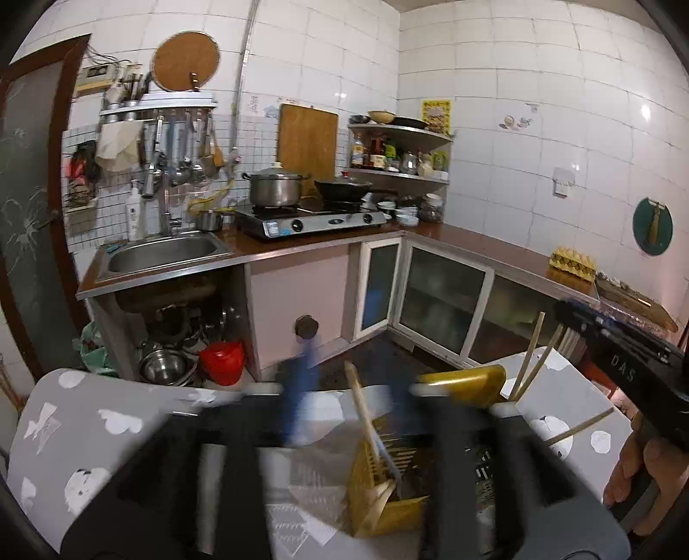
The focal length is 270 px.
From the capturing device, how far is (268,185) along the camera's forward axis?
1.06 meters

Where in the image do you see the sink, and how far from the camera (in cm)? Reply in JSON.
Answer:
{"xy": [164, 254], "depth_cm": 83.1}

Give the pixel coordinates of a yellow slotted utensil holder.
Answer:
(388, 496)

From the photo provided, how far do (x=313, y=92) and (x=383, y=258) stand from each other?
112.3 cm

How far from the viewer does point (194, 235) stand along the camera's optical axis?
3.514 ft

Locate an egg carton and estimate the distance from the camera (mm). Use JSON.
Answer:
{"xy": [573, 263], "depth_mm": 999}

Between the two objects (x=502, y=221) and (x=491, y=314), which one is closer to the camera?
(x=491, y=314)

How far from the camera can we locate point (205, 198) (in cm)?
116.9

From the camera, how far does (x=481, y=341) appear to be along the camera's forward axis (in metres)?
1.24

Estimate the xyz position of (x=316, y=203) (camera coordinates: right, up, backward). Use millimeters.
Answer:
(-154, 394, -1439)

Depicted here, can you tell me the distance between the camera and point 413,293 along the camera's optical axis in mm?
1532

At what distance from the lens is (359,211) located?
4.391ft

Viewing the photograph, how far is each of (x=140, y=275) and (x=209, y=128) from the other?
2.712 feet

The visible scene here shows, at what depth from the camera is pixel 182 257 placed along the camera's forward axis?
826 millimetres

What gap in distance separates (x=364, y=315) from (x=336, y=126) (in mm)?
1219

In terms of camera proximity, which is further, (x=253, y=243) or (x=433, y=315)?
(x=433, y=315)

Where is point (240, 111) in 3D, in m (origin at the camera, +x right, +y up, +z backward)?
(-0.549, 0.862, -1.143)

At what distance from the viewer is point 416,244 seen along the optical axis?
4.635 feet

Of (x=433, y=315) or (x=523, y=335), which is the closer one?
(x=523, y=335)

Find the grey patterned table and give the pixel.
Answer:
(86, 431)

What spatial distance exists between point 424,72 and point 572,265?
1.76 metres
